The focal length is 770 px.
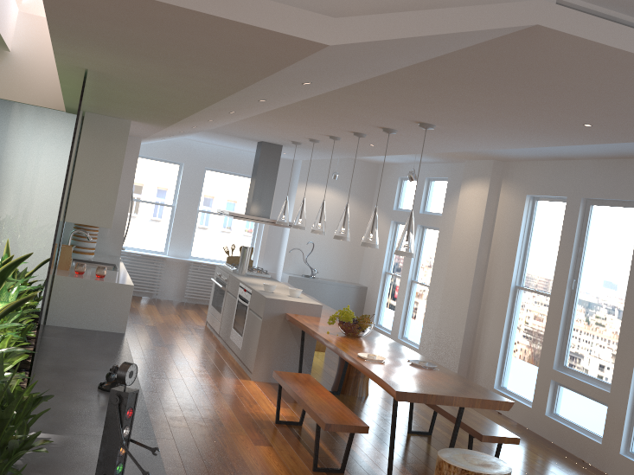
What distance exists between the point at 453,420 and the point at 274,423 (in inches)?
57.4

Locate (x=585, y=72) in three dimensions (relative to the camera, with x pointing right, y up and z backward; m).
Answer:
(1.14, 0.70, -3.19)

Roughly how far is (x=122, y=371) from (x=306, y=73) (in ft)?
5.06

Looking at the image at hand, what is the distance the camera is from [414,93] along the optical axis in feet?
14.6

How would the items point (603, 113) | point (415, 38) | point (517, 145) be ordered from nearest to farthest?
1. point (415, 38)
2. point (603, 113)
3. point (517, 145)

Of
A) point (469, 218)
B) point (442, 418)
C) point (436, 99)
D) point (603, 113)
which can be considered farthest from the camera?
point (469, 218)

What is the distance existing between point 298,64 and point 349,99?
87.5 inches

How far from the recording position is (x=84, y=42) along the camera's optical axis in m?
3.24

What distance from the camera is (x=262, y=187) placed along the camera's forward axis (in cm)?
983

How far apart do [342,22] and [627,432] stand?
517 cm

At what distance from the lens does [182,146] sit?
1212cm

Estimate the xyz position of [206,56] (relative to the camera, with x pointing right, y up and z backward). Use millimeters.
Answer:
(-437, 715, -3034)

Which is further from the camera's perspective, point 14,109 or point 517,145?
point 14,109

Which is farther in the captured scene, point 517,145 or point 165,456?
point 517,145

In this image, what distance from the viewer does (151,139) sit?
1019 centimetres

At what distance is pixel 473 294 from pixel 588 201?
6.61 feet

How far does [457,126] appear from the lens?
5448 mm

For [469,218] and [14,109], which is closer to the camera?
[14,109]

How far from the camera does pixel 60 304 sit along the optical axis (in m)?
6.90

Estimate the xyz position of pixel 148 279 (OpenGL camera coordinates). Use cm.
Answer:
(-259, -63, -1203)

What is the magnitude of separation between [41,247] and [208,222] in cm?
508

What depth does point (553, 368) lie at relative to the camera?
7.34 m

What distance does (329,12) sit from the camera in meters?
2.55
